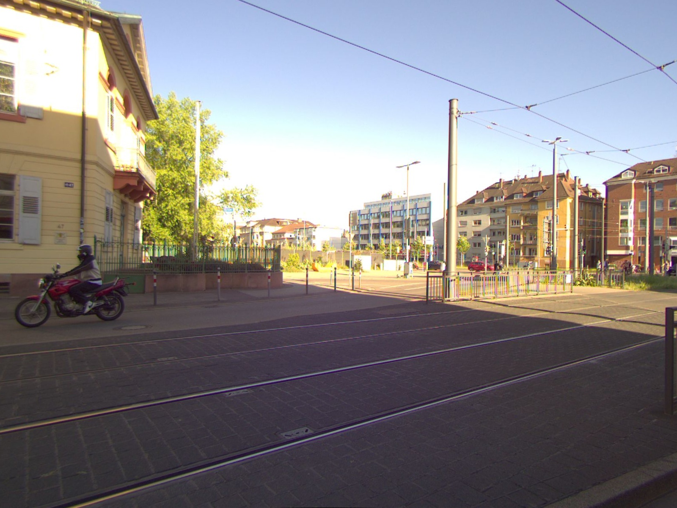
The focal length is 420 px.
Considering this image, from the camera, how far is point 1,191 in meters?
12.6

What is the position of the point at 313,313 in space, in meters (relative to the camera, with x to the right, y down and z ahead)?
(-0.58, 1.31, 9.49)

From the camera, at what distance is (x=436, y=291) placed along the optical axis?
12.9 m

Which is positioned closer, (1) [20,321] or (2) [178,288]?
(1) [20,321]

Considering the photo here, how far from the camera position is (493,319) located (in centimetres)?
919

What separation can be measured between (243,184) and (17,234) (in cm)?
4741

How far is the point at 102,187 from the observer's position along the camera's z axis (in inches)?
592

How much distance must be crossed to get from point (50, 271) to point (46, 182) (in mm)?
2730

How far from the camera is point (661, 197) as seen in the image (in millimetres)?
76821

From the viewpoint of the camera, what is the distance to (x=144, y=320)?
8.92 m

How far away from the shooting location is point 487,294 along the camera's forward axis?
48.1 feet

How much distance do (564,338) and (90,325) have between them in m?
8.95

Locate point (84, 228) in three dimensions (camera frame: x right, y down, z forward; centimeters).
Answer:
(-844, -81, 1368)

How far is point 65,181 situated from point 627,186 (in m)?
92.6

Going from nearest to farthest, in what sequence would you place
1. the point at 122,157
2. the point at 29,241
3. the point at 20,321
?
the point at 20,321
the point at 29,241
the point at 122,157

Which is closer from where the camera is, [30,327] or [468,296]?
[30,327]

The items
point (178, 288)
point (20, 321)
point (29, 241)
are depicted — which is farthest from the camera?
point (178, 288)

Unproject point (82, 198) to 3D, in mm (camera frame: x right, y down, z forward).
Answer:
(-8486, -1751, 13628)

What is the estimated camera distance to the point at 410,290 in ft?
57.0

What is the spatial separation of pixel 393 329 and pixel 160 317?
527 centimetres

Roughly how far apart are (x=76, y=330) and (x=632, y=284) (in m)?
24.8

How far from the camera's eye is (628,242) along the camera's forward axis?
80.5 meters
